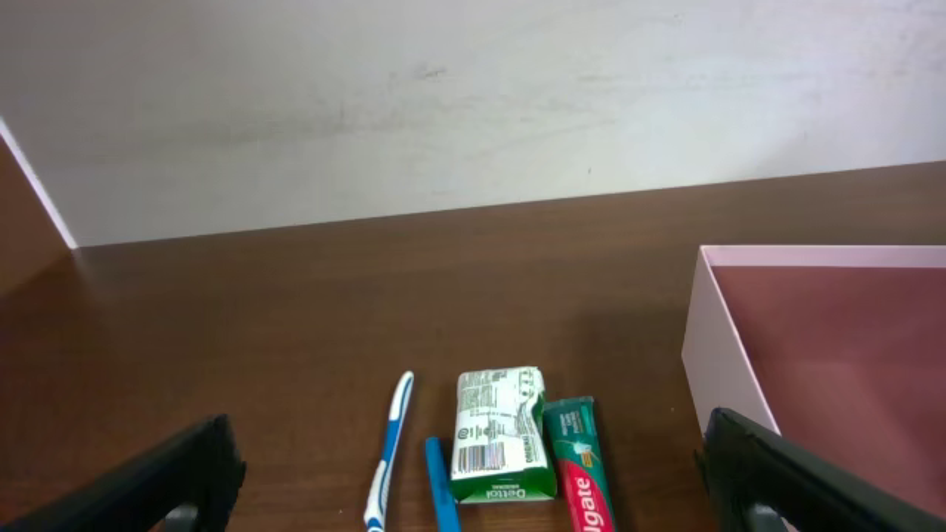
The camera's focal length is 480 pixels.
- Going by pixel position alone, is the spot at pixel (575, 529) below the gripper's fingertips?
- Yes.
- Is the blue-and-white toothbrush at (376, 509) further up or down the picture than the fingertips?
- Down.
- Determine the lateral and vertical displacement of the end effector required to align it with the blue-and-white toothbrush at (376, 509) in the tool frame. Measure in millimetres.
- Left: 52 mm; down: 157 mm.
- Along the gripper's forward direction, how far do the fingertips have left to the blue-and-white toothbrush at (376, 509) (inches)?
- 4.0 in.
